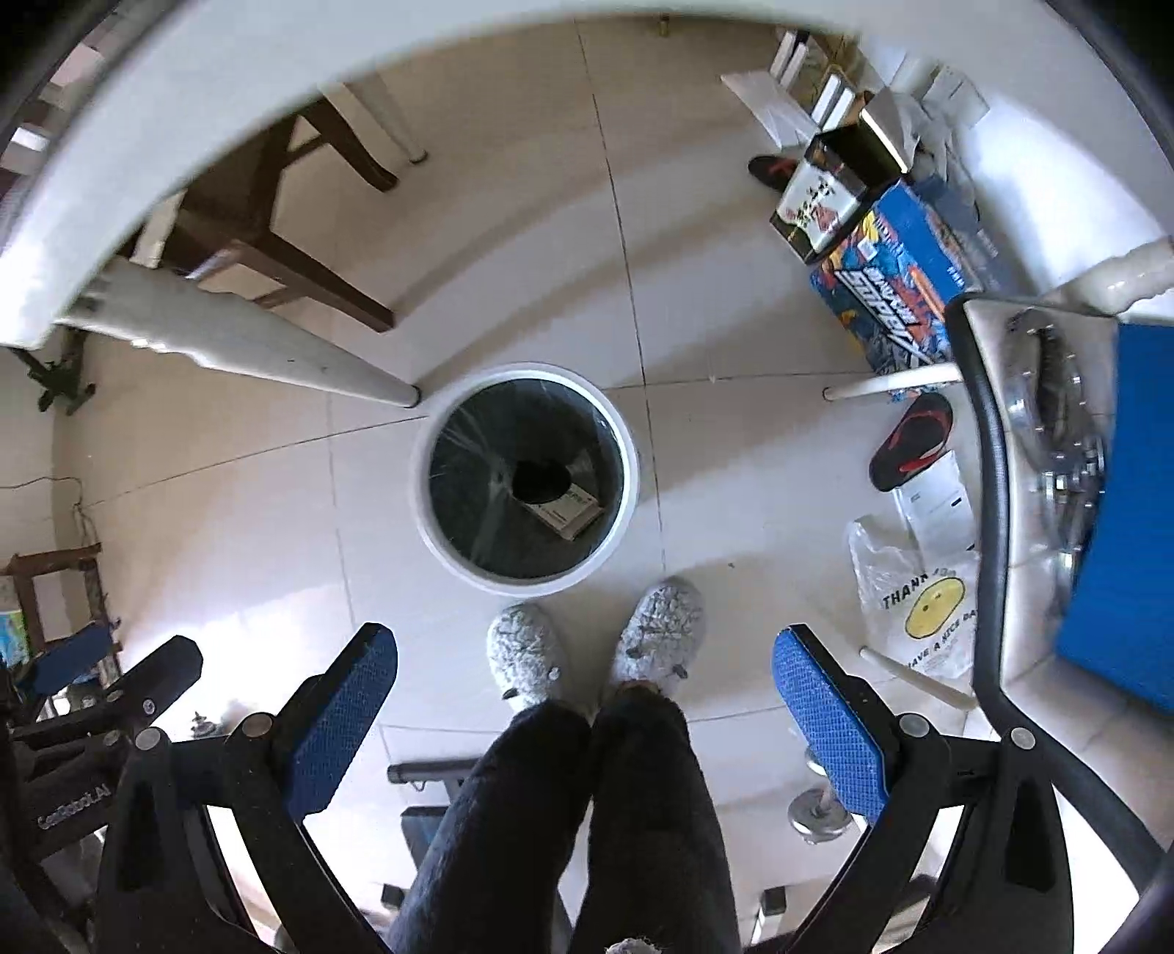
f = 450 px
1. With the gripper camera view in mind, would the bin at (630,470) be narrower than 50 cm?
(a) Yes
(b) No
a
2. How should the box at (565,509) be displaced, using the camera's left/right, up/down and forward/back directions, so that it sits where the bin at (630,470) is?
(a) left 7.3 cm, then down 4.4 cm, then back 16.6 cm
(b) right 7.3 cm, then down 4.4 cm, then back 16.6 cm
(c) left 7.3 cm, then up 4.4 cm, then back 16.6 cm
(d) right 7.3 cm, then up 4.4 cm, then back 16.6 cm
d
